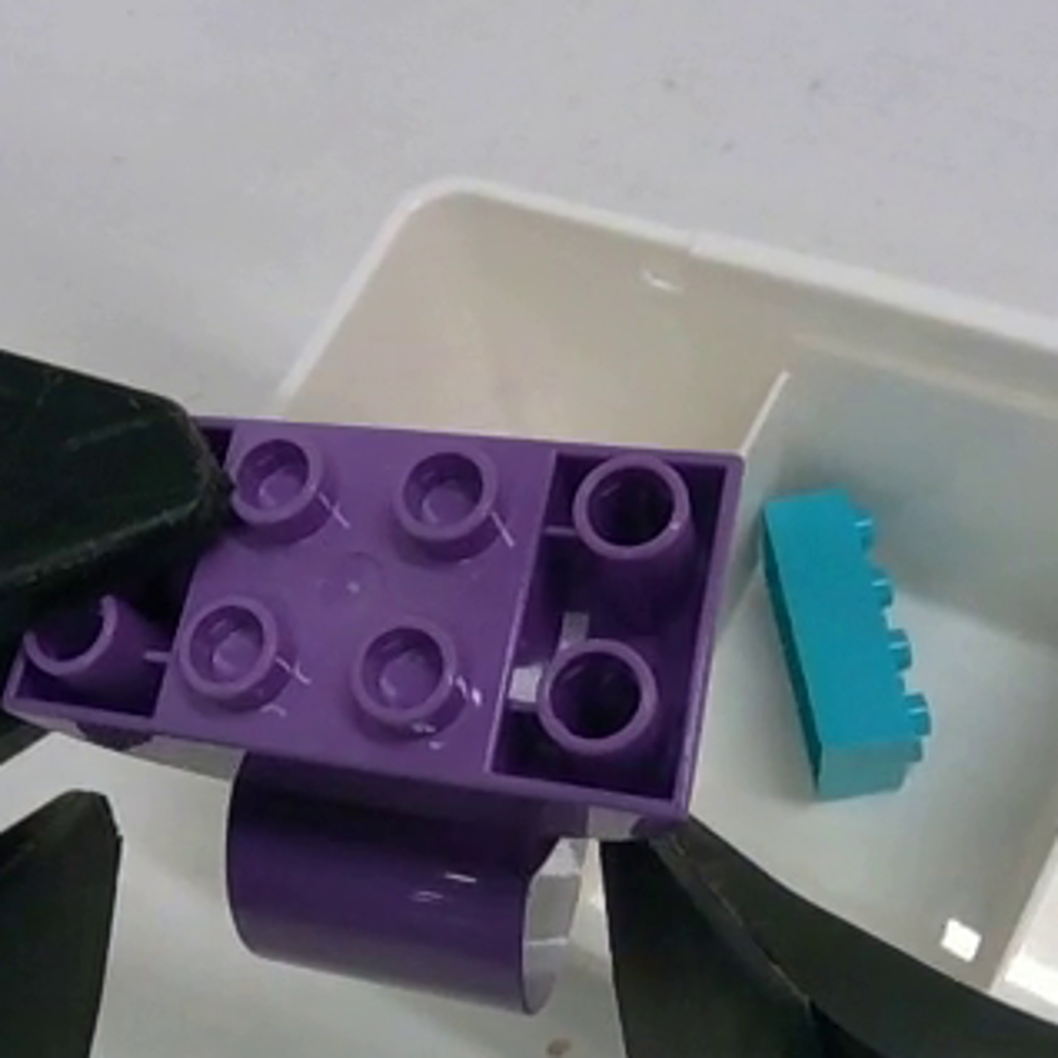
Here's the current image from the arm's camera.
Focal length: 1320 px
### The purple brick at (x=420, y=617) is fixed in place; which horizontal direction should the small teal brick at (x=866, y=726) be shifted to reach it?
Left

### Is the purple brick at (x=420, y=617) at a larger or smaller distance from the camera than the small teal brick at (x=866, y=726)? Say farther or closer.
Closer

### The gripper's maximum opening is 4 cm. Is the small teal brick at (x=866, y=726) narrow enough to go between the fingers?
Yes

